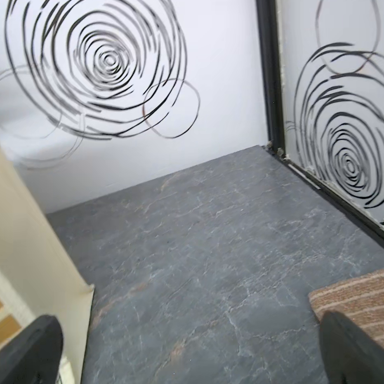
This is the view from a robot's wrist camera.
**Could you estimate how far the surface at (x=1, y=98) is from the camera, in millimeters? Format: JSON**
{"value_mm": 509}

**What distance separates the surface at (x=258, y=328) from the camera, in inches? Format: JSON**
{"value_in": 11}

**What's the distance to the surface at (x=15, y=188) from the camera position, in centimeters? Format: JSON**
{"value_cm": 28}

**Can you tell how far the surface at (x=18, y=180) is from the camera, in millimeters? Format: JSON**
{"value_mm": 280}

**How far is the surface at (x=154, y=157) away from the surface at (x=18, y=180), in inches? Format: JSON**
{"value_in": 14}

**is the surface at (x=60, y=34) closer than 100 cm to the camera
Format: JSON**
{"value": true}

